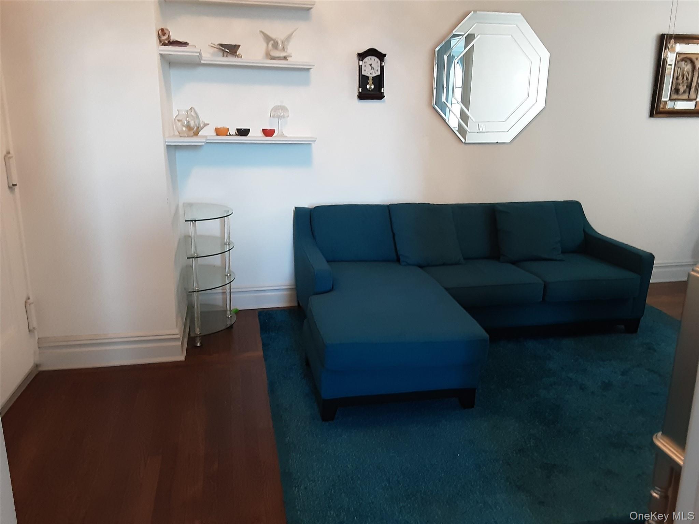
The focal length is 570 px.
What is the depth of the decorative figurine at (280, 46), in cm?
382.8
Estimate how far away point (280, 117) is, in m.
3.881
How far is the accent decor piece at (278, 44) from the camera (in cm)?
382.8
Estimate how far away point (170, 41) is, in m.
3.271
